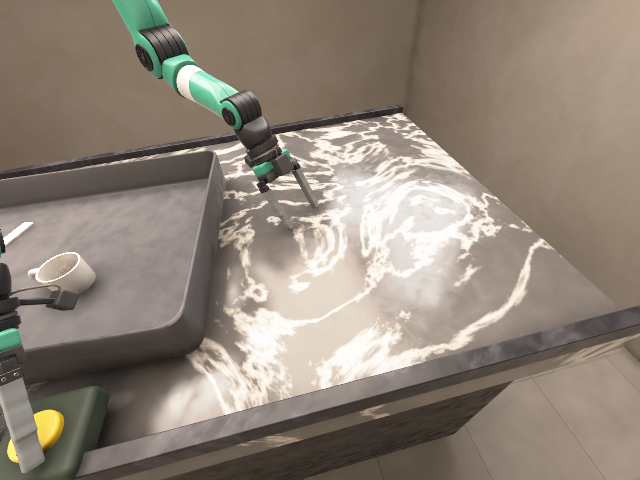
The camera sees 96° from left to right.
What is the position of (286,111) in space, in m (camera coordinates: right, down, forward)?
(-0.283, -1.084, 2.435)

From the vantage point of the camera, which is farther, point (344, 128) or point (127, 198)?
point (344, 128)

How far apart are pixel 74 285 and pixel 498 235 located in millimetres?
829

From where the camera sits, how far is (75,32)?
1.82 meters

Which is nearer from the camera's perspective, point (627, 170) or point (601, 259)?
point (627, 170)

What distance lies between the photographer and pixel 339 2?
6.594 ft

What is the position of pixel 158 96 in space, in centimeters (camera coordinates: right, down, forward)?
(-120.8, -107.4, 215.8)

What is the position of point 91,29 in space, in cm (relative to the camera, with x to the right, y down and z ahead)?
(-144.9, -133.5, 182.9)

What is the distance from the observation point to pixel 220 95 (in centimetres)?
56.3

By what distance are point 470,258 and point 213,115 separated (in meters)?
2.36

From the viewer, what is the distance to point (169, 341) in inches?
16.58

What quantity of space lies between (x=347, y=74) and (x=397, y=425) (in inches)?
95.66

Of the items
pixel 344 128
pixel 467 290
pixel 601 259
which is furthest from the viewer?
pixel 601 259

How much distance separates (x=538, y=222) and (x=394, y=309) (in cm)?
146.7

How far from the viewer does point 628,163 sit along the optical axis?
1.08m

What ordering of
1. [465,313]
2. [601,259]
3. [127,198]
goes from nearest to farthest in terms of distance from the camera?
1. [465,313]
2. [127,198]
3. [601,259]

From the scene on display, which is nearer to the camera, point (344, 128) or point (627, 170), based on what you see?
point (344, 128)

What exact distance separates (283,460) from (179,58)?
93.1cm

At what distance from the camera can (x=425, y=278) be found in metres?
0.53

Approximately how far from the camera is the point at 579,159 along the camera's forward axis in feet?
4.10

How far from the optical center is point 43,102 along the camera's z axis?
79.99 inches

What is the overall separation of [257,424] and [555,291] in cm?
51.6

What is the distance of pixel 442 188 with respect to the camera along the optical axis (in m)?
0.72
